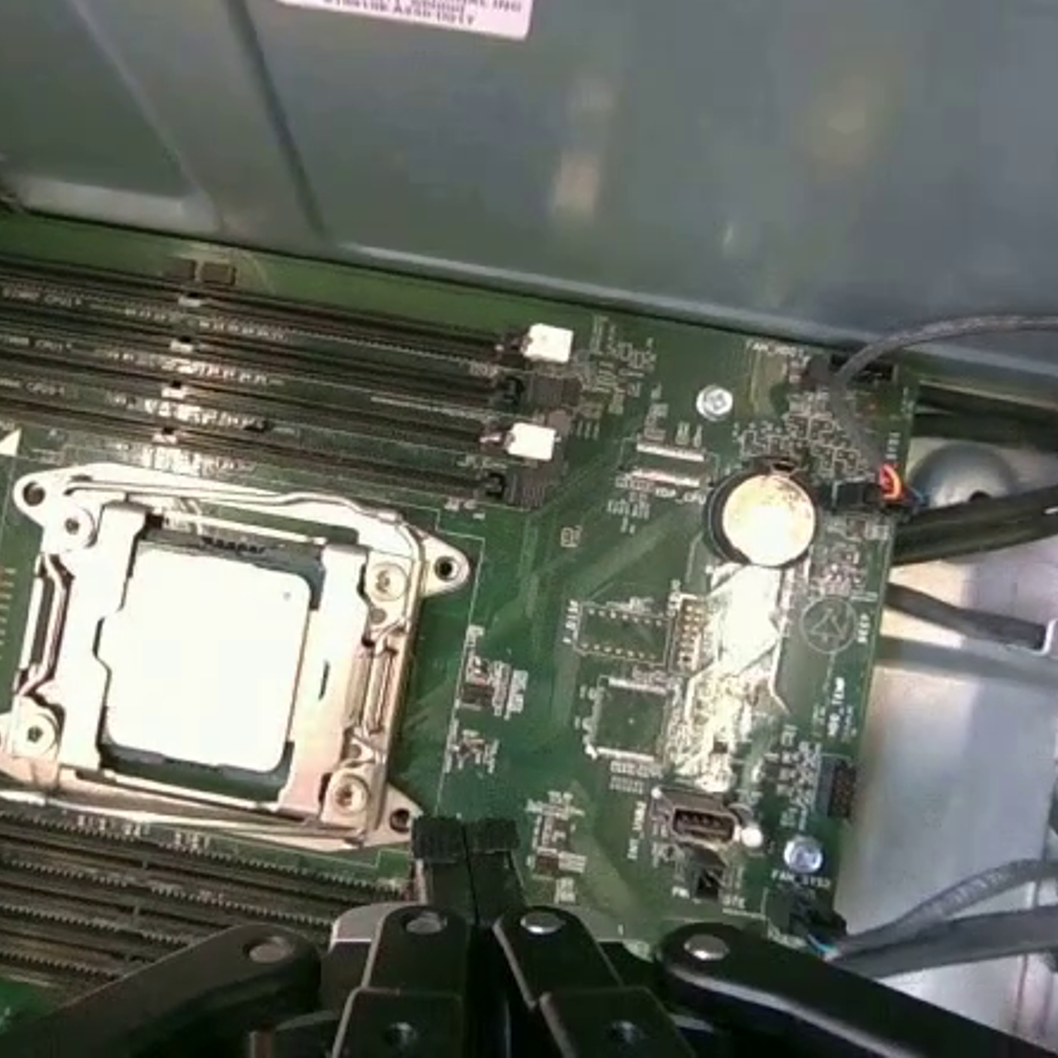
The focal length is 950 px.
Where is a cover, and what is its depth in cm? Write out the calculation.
Location: (360, 702)
Opposite edges: (30, 620), (403, 685)
Size in pixels = √((403 - 30)² + (685 - 620)²) = 379 px
True size ≈ 8.2 cm
Depth = focal length × true size / size in pixels = 950 × 8.2 / 379 = 20.6 cm
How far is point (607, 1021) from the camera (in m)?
0.088
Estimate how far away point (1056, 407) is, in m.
0.219
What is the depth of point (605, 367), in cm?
20.9
